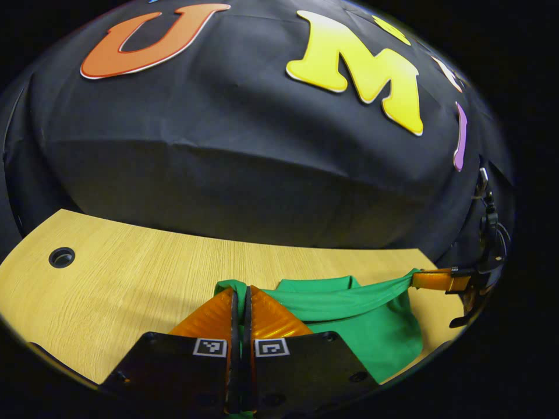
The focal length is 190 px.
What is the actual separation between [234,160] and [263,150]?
4.7 cm

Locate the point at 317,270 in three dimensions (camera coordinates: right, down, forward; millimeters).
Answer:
(71, 121, 311)

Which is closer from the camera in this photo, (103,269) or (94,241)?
(103,269)

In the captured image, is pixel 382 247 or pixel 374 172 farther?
pixel 382 247

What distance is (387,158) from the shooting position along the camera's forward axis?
318 mm

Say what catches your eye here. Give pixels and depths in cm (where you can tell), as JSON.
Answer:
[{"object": "table", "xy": [119, 284], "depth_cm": 15.4}, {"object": "green shirt", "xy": [370, 334]}]

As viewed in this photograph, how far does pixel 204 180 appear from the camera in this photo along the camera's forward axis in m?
0.261

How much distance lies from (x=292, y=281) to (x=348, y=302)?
94 millimetres

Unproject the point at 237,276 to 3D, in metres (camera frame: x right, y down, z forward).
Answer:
(-0.058, 0.111, 0.249)

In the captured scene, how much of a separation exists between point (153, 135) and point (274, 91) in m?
0.192

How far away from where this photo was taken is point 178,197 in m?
0.264

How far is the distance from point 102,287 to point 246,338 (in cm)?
22.3

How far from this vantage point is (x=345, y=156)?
0.297m

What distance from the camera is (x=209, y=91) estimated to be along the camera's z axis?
0.199 m

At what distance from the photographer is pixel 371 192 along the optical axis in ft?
1.146

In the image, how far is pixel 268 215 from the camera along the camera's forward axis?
322 millimetres

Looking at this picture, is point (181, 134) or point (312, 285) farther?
point (312, 285)

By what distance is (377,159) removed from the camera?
31.4cm
